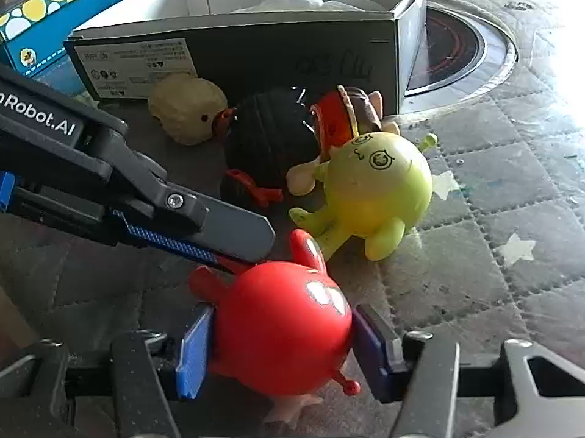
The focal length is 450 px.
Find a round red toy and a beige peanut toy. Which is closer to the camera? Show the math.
Round red toy: at (280, 334), depth ≈ 11.9 cm
Beige peanut toy: at (186, 108), depth ≈ 27.9 cm
Comparison: 11.9 < 27.9
Closer to the camera: round red toy
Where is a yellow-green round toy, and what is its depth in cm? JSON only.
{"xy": [376, 187], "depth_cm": 18.4}
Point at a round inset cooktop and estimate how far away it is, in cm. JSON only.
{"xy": [460, 50], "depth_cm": 36.0}
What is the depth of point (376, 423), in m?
0.151
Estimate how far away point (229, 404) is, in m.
0.167
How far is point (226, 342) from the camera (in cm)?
12.5
